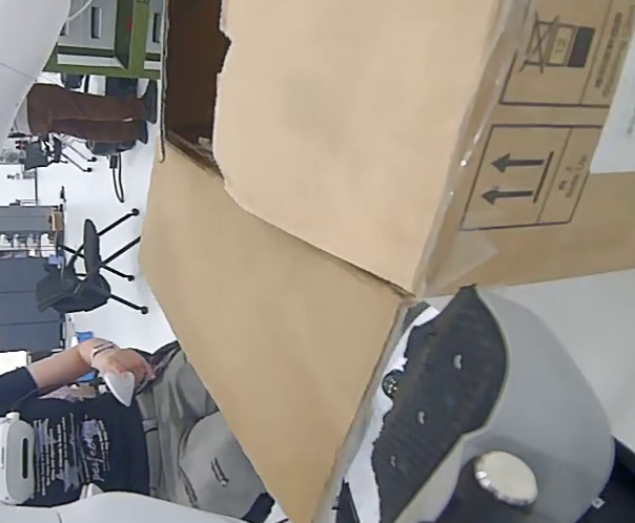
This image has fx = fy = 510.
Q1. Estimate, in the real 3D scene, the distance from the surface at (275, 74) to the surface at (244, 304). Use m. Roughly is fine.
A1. 0.12 meters

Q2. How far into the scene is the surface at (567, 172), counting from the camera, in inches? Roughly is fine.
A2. 7 inches

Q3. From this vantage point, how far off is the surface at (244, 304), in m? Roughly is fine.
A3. 0.27 meters

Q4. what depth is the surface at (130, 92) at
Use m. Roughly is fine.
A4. 3.08 meters

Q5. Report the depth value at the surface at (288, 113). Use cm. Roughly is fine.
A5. 20 centimeters

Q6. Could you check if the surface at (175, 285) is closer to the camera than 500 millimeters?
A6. yes

